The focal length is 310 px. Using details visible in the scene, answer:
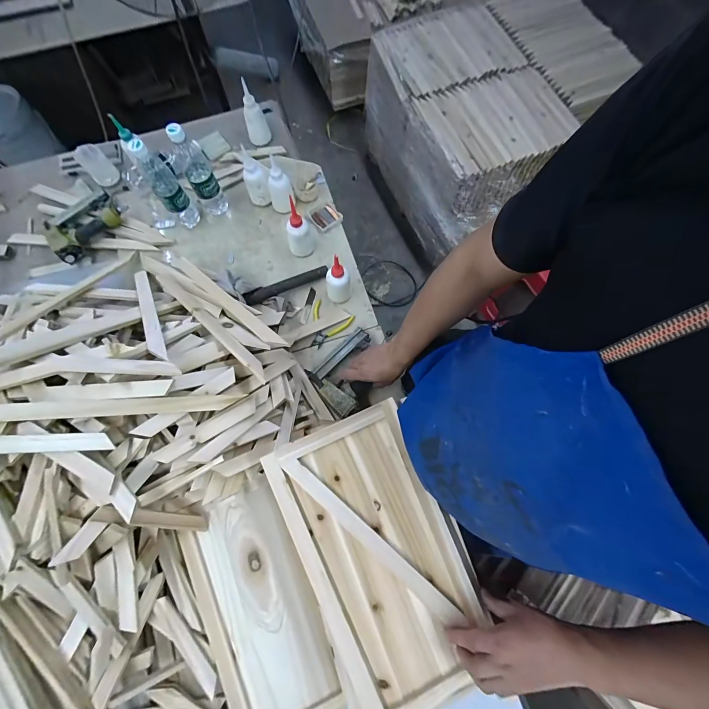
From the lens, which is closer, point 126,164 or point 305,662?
point 305,662

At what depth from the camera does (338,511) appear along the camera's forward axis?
20.56 inches

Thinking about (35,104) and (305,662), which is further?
(35,104)

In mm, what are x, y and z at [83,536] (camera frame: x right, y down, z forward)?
(-430, 288, 495)

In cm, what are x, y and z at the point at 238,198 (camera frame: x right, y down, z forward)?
(-32.5, -43.7, 87.6)

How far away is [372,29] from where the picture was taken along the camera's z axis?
5.021 feet

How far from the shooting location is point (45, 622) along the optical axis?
1.763ft

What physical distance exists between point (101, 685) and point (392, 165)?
5.858 feet

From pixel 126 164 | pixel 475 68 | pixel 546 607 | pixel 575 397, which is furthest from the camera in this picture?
pixel 475 68

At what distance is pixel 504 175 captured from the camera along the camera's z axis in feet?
3.624

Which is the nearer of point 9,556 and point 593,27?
point 9,556

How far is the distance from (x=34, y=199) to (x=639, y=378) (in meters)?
1.334

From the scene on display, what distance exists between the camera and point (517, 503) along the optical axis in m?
0.307

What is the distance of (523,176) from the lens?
1.161 metres

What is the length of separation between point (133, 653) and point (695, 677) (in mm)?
813

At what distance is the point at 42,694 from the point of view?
1.668ft

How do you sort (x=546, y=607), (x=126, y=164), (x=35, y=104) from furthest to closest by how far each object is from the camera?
(x=35, y=104) → (x=126, y=164) → (x=546, y=607)

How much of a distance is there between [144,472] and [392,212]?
161.4 cm

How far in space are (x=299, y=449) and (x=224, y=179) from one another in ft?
2.570

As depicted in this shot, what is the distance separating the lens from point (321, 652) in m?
0.575

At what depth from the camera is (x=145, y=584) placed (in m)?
0.597

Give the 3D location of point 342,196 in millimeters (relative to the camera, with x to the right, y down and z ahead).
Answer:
(-63, -856, 1693)

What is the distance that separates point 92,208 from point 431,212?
3.653ft
